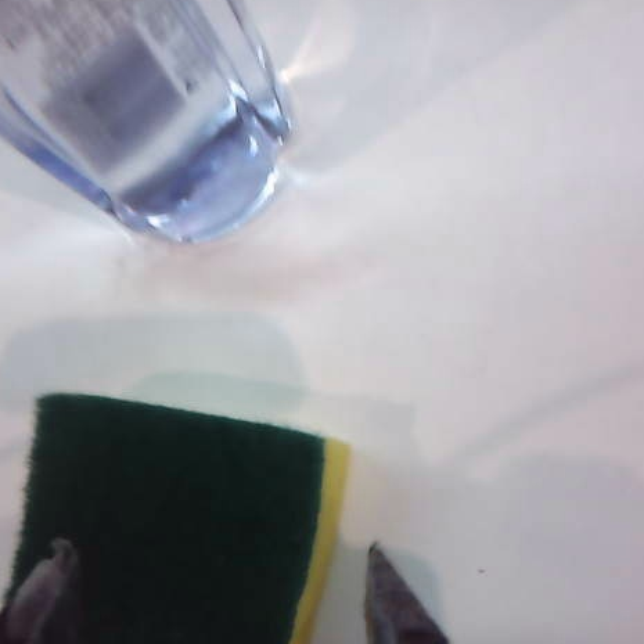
Tell me the sideways offset of the sponge relative to the end effector. Roughly is fine. Tell me briefly.
=> Roughly 1 cm to the left.
What's the sideways correction so the jaws line up with the bottle? Roughly is fine. Tell me briefly.
=> About 2 cm to the left.
Give the vertical distance between the gripper's pointing direction and the bottle in the hand-mounted camera view. Roughly is fine. Tell me briefly.
=> Shift 6 cm up to line up.
What forward advance puts the fingertips level with the sponge? Roughly is fine. Tell me briefly.
=> 3 cm.
